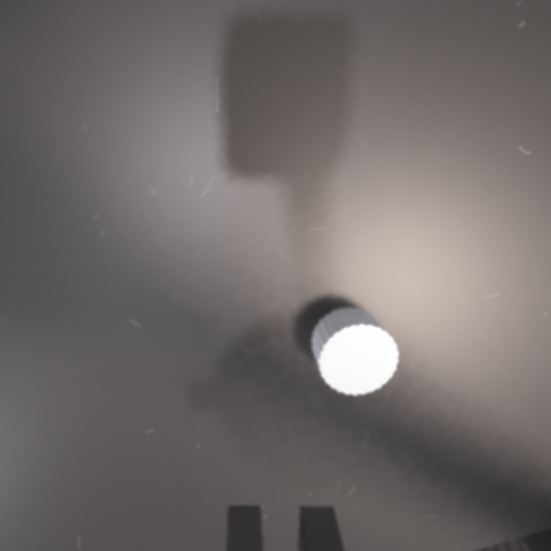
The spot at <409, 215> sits 18.3 centimeters from the camera.
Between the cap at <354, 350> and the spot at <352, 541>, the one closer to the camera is the cap at <354, 350>.
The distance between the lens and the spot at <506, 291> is 19.6 centimeters.
